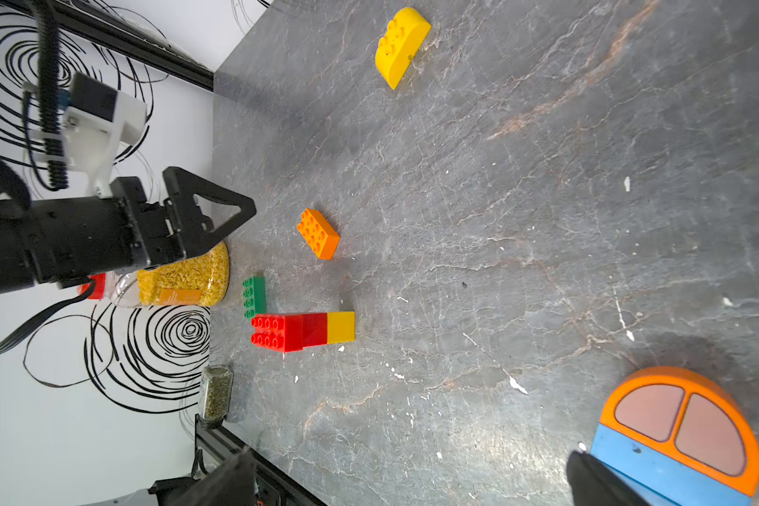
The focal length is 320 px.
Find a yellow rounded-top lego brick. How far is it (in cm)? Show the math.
Location: (407, 29)
Endpoints: (383, 37), (414, 55)
Apparent size = √((414 − 383)² + (55 − 37)²) = 36 px
True size ≈ 3.6 cm
Depth = focal length × true size / apparent size = 320 × 3.6 / 36 = 32.0 cm
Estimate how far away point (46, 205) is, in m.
0.23
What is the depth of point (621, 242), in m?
0.21
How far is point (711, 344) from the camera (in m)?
0.18
